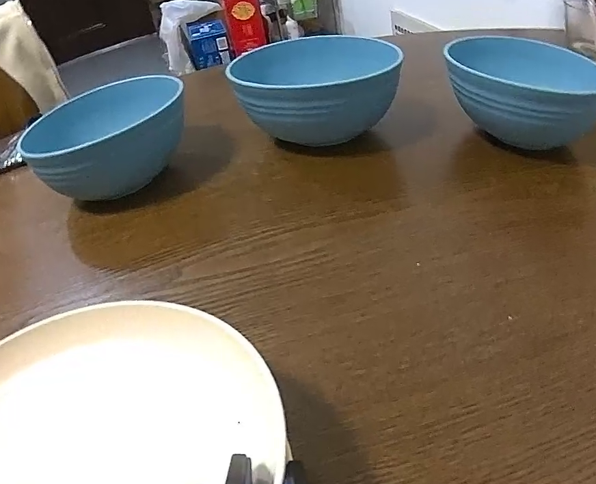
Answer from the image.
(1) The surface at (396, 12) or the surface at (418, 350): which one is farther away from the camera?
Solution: The surface at (396, 12)
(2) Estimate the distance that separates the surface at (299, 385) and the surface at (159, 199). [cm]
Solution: 22.2 centimetres
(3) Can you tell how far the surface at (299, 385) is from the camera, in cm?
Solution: 24.1 centimetres
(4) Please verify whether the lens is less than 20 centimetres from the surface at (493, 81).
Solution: Nope
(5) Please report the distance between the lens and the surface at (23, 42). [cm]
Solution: 68.6 centimetres
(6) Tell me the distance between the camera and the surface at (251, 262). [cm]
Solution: 32.1 centimetres
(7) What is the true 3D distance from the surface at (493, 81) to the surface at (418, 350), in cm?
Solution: 22.2 centimetres
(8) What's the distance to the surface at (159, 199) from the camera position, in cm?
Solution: 40.2 centimetres
